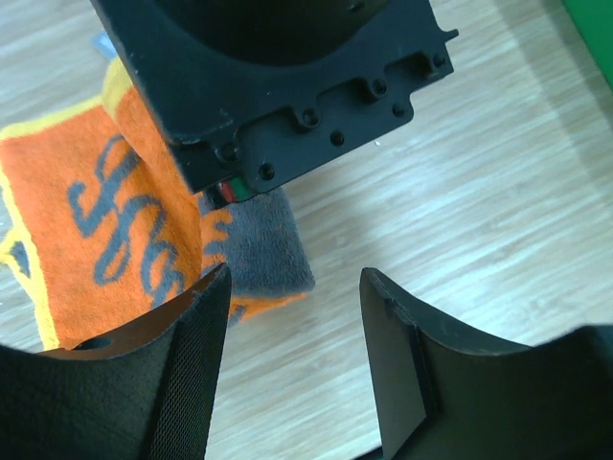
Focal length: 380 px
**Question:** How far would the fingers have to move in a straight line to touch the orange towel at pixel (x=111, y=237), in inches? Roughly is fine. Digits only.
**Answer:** 4

